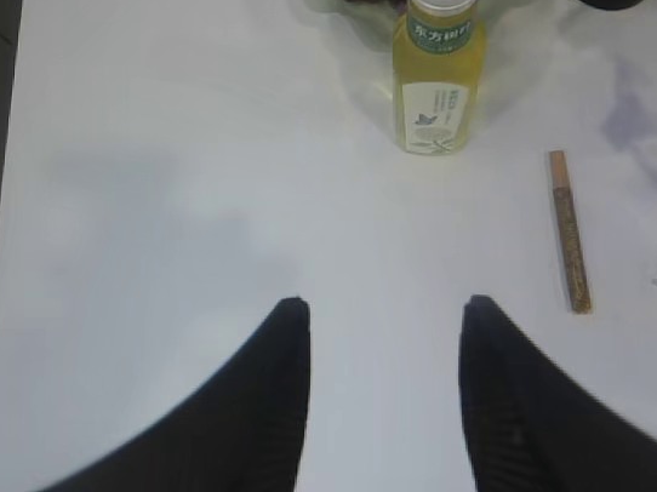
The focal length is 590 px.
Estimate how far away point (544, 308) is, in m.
0.451
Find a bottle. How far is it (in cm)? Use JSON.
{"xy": [439, 46], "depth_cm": 35.9}
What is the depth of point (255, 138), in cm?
51.1
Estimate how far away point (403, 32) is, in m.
0.376
